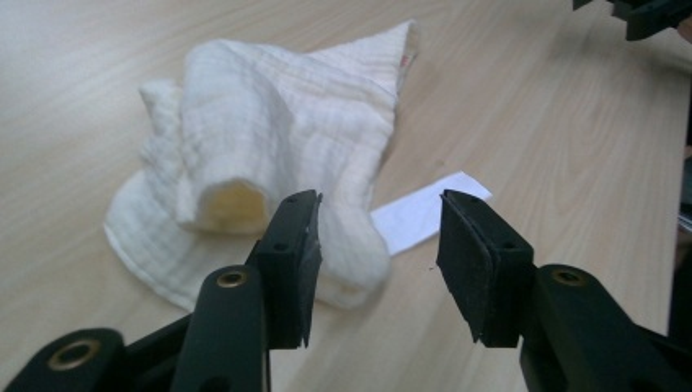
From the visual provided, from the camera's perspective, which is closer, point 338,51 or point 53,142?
point 53,142

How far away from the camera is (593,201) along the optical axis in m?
0.235

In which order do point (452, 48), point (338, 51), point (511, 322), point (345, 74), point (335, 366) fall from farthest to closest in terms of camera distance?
point (452, 48) → point (338, 51) → point (345, 74) → point (335, 366) → point (511, 322)

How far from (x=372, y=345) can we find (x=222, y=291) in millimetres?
116

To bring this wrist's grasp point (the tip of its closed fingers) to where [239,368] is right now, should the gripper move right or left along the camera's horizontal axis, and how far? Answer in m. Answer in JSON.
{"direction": "left", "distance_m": 0.025}

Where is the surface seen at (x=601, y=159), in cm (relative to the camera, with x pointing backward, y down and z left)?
(-26.2, -2.7, -19.2)

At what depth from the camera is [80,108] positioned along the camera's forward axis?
21.7 centimetres

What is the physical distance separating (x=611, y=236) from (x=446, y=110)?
13.6 centimetres

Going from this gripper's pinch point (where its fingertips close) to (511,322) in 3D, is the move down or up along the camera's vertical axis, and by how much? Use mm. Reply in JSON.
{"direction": "down", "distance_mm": 20}

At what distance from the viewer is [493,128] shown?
263mm

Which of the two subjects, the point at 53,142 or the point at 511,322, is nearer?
the point at 511,322

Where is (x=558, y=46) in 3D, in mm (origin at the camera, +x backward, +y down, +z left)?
(-352, -150, -216)

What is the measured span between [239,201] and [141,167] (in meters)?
0.084

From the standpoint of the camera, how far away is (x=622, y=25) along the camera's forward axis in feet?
1.329

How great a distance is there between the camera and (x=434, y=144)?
244 millimetres

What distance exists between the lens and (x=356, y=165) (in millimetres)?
222

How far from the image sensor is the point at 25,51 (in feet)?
0.780

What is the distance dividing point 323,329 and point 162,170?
111mm

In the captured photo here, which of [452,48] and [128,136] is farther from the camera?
[452,48]

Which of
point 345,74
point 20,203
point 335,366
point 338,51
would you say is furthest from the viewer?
point 338,51

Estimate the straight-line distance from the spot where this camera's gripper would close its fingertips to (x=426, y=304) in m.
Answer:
0.087

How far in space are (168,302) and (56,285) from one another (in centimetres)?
5.0

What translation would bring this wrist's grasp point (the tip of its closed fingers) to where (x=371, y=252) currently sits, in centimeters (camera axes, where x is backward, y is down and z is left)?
(-7.0, 2.3, -0.3)

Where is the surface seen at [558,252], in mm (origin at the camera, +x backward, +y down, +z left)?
(-207, 34, -127)

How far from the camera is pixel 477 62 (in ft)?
1.022

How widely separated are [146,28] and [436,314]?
290 millimetres

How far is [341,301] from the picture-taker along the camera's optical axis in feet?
0.557
